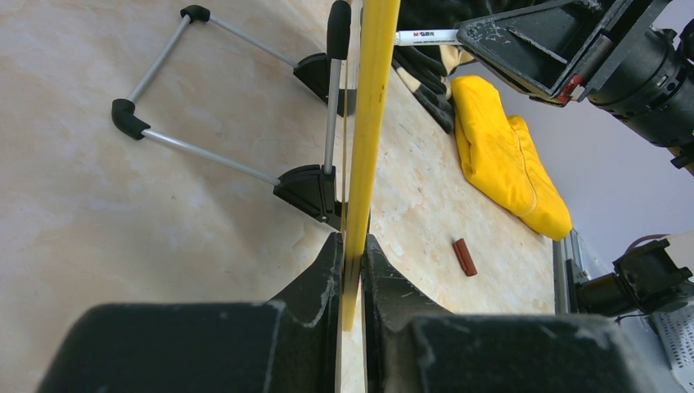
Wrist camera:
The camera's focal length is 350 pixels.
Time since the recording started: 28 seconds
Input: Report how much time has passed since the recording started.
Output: 28 seconds have passed since the recording started.
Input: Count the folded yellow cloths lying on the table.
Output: There is one folded yellow cloth on the table.
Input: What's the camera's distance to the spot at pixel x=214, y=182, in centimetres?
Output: roughly 21.9 centimetres
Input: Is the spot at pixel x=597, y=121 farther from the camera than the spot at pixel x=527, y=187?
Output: yes
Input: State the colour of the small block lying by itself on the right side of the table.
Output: The small block is reddish-brown.
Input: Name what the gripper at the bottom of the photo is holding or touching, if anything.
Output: a long yellow strip
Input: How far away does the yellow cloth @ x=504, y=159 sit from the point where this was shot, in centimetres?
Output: roughly 56.8 centimetres
